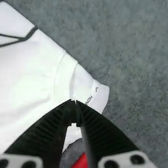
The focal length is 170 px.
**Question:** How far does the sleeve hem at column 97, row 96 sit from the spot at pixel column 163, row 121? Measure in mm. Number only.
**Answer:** 111

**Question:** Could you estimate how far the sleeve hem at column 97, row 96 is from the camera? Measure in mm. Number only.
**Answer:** 213

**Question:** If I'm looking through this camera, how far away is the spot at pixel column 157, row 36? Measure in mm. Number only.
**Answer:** 227

